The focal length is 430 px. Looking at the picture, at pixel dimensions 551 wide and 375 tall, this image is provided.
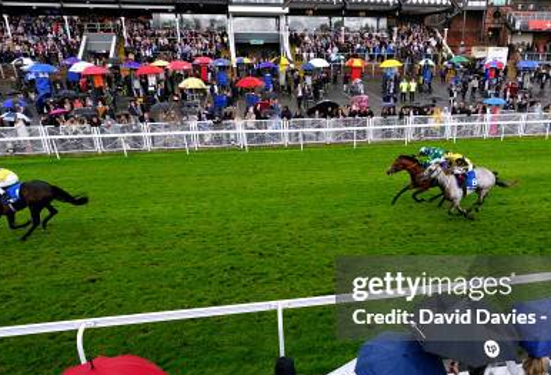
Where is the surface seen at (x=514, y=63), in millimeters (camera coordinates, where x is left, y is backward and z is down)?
(-20451, -38277, -10626)

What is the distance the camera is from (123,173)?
1336cm

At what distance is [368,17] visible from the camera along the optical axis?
3920cm

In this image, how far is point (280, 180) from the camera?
1268cm

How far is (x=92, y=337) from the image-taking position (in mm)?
5922

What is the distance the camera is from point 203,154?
1553 centimetres

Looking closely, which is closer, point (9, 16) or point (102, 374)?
point (102, 374)

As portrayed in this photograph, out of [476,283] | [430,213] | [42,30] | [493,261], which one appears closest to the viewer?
[476,283]

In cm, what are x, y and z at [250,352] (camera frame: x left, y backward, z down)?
(34, -565, 220)

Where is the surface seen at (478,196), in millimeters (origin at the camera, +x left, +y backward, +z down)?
(-4588, -9977, 202)

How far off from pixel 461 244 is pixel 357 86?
792 inches

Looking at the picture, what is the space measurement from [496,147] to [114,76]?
2178 cm

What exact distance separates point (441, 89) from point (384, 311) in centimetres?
2777

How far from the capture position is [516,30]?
137ft

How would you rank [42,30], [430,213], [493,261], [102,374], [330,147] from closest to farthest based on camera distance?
[102,374], [493,261], [430,213], [330,147], [42,30]

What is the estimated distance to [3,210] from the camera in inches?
325

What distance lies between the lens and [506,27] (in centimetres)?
4311

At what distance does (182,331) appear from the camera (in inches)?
239

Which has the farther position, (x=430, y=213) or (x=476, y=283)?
(x=430, y=213)

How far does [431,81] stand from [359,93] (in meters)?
7.17

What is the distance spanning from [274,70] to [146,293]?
25289mm

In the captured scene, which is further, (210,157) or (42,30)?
(42,30)

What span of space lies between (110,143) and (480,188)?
12083mm
